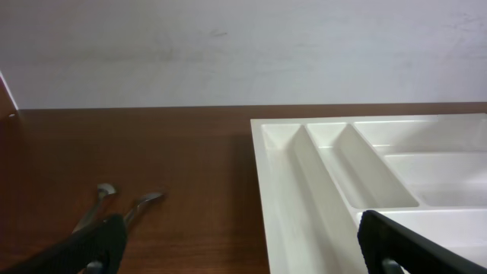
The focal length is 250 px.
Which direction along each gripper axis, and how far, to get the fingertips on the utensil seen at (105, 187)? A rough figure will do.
It's 20 centimetres to the left, 15 centimetres down and 22 centimetres forward.
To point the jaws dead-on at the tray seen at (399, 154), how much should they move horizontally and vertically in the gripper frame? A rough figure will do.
The in-plane displacement from the gripper axis to the tray seen at (399, 154) amounts to 23 centimetres to the right and 11 centimetres down.
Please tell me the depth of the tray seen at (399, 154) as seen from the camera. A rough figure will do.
Roughly 36 centimetres from the viewpoint.
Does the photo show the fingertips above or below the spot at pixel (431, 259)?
In the photo, the fingertips are above the spot at pixel (431, 259).
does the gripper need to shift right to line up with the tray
Yes
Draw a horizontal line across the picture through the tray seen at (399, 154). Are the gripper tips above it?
No.
